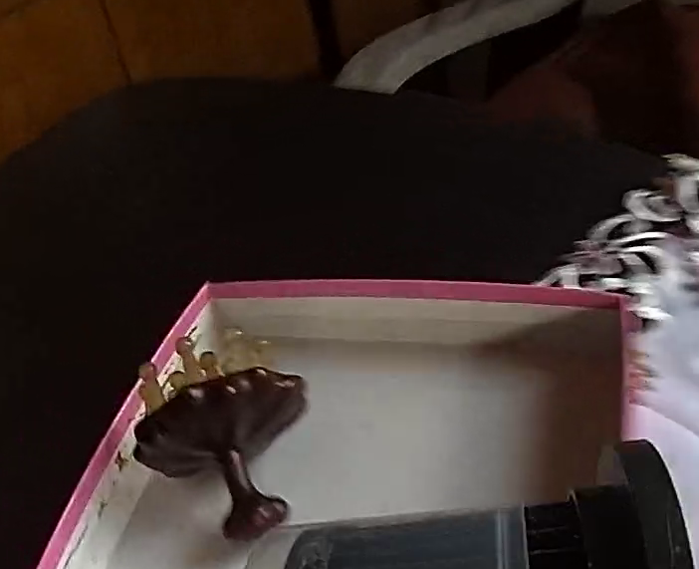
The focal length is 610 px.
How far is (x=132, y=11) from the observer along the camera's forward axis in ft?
2.783

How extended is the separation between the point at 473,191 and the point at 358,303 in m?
0.124

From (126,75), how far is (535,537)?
974mm

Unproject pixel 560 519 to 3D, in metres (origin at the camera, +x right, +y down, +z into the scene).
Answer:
(0.028, 0.031, 0.075)

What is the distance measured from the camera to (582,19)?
0.822 meters

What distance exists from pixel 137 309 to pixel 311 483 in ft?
0.557

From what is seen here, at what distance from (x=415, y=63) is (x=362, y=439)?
511mm

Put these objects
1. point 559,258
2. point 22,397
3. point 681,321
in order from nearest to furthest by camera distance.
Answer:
point 681,321 → point 559,258 → point 22,397

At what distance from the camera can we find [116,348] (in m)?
0.311

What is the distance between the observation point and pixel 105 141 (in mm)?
575

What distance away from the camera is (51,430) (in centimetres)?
27.7

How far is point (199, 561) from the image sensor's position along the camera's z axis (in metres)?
0.198

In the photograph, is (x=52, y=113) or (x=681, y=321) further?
(x=52, y=113)

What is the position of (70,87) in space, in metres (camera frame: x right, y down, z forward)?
(-0.420, -0.315, 0.821)

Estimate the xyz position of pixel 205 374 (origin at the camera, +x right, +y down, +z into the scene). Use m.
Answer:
(-0.047, 0.027, 0.192)

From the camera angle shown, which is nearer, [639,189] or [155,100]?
[639,189]

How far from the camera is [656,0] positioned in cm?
62.2

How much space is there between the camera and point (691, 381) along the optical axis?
0.208 metres

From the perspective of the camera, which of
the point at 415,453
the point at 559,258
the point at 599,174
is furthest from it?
the point at 599,174

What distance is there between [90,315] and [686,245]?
1.063 feet

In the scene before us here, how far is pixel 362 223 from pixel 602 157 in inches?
5.84

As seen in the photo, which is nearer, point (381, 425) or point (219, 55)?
point (381, 425)

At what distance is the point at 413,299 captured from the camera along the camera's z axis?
0.242m
